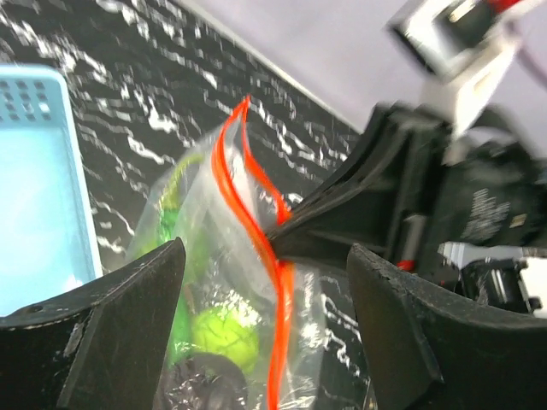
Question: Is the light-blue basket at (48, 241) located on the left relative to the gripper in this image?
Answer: Yes

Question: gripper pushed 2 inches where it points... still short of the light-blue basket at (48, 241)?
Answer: Yes

